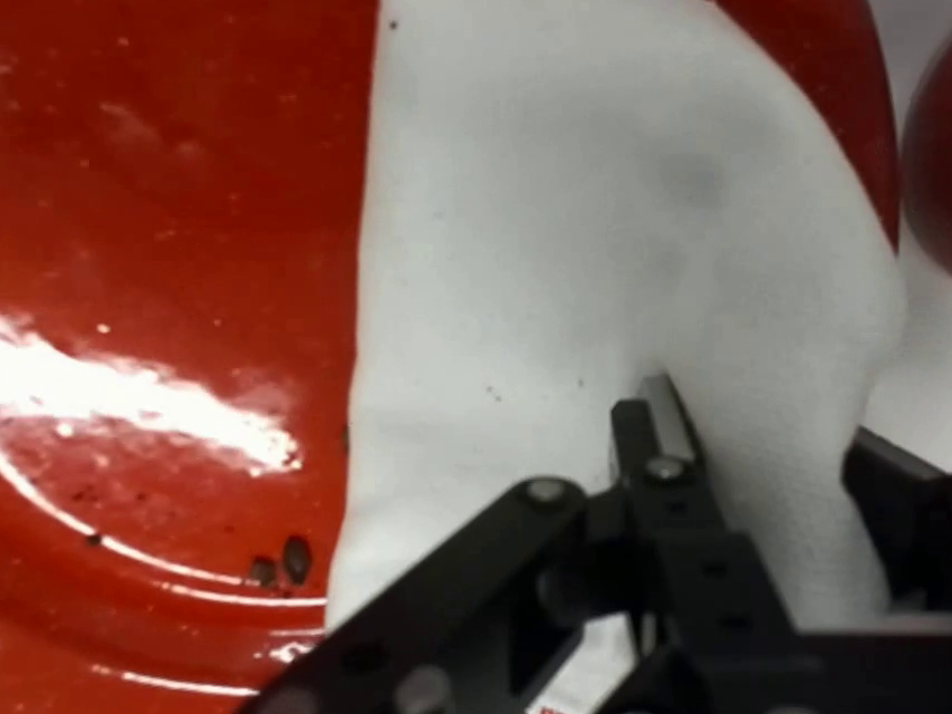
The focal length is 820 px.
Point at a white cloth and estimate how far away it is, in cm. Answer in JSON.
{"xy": [571, 196], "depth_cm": 15.8}
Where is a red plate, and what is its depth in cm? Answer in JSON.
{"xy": [170, 219], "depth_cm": 17.4}
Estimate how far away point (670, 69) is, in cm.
14.6
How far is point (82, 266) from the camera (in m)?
0.17
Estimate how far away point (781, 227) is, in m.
0.14
